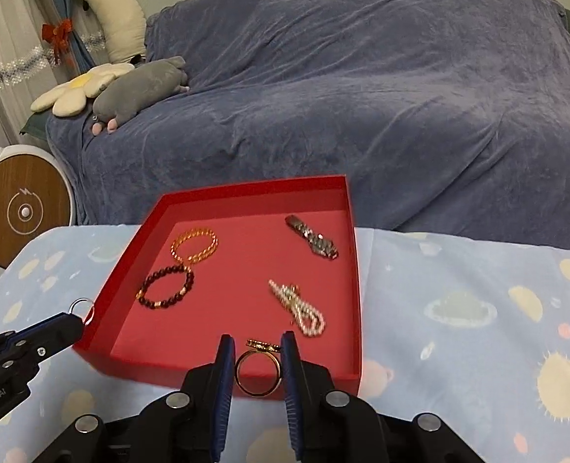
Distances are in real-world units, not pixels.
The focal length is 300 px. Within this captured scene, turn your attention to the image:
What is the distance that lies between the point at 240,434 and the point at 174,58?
4.517 feet

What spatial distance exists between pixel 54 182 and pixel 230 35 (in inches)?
38.11

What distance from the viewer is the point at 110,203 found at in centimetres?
103.8

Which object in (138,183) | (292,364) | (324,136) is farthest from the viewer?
(138,183)

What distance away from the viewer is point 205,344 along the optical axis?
0.252m

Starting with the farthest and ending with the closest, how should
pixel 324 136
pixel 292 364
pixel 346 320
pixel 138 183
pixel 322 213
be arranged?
1. pixel 138 183
2. pixel 324 136
3. pixel 322 213
4. pixel 346 320
5. pixel 292 364

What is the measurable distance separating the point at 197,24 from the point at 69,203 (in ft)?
3.321

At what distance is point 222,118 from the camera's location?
0.819m

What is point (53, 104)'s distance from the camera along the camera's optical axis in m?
0.931

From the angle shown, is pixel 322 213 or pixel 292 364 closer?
pixel 292 364

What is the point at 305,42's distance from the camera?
37.48 inches

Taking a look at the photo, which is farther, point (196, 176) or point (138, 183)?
point (138, 183)

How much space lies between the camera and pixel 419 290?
0.842 ft

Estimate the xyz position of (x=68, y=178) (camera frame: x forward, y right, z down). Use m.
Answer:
(1.000, -0.874, -0.243)

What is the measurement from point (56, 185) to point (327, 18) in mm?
1218

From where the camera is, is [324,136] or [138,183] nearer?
[324,136]

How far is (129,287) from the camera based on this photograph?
11.77 inches

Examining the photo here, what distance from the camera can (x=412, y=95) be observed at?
69.1 centimetres

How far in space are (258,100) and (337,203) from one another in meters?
0.627

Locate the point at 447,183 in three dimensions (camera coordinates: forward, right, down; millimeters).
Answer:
(662, 398, -124)

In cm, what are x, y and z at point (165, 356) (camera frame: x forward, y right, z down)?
(24.7, -11.0, 11.4)

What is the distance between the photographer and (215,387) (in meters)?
0.080

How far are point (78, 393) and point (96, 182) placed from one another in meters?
1.012
